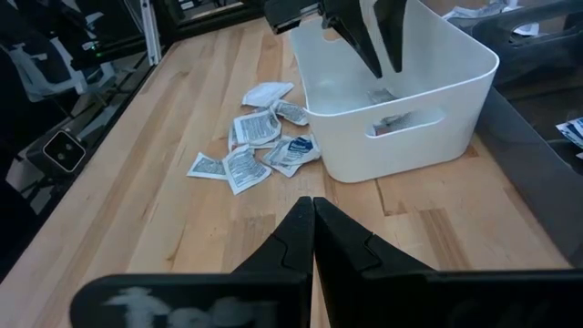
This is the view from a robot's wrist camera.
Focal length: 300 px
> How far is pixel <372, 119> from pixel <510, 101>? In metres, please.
Approximately 0.170 metres.
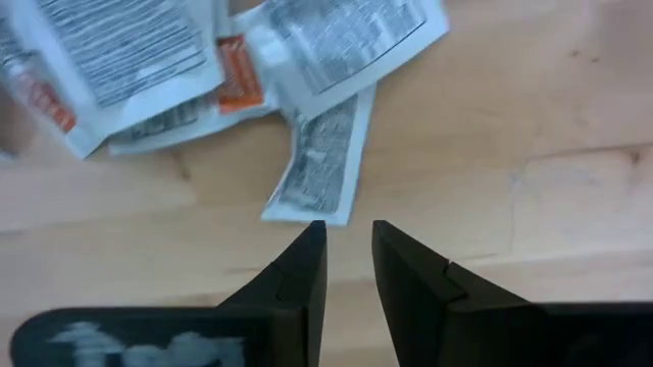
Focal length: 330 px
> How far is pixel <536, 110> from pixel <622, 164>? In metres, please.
Approximately 0.039 metres.
